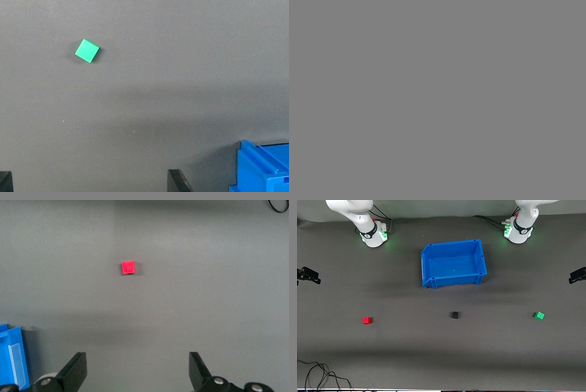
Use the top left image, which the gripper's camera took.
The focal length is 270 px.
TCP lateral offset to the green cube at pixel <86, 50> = 33 mm left.
